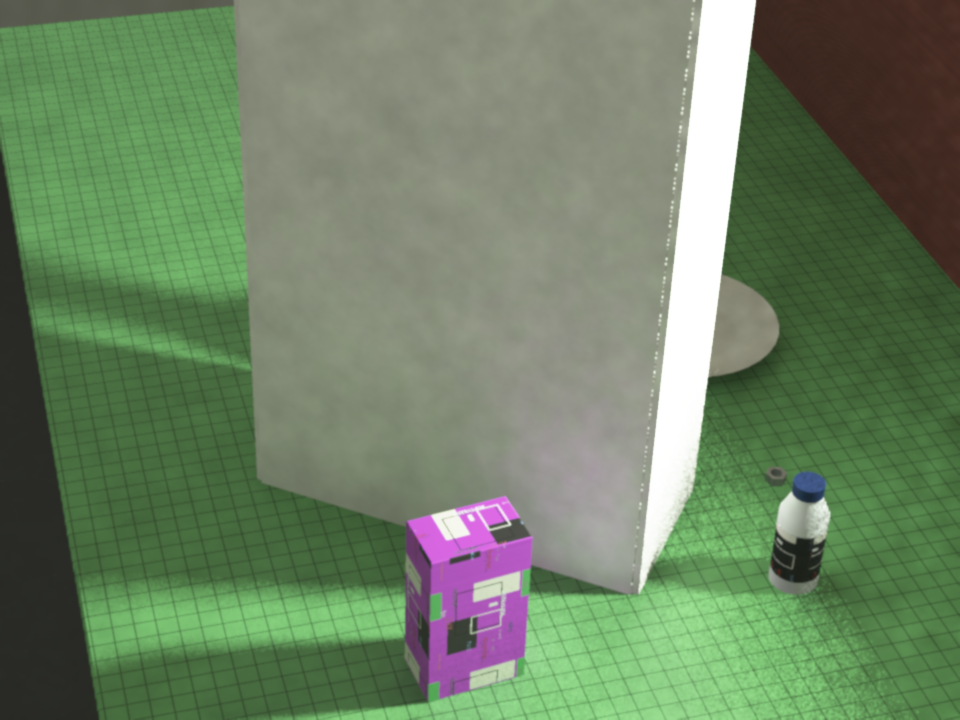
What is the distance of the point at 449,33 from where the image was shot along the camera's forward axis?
1.551 m

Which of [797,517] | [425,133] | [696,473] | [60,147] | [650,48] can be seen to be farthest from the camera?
[60,147]

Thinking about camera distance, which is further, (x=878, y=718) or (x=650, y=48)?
(x=878, y=718)

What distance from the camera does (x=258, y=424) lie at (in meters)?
1.891

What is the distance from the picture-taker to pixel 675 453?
5.929 feet

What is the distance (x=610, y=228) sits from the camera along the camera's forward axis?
62.74 inches

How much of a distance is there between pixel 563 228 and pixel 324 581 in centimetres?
43.9

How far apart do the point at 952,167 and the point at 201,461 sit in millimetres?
940

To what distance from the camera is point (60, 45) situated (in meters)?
2.682

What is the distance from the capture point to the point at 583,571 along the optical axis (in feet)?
5.976

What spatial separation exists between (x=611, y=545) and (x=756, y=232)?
67.9 centimetres

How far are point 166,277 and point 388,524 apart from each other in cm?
50.6

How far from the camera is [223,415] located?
201.7 cm

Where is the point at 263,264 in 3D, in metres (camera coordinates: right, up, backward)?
(-0.201, 0.088, -1.768)

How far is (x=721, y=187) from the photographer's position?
1691 millimetres

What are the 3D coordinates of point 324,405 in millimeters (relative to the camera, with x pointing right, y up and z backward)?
(-150, -44, -1836)

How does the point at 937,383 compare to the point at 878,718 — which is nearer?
the point at 878,718
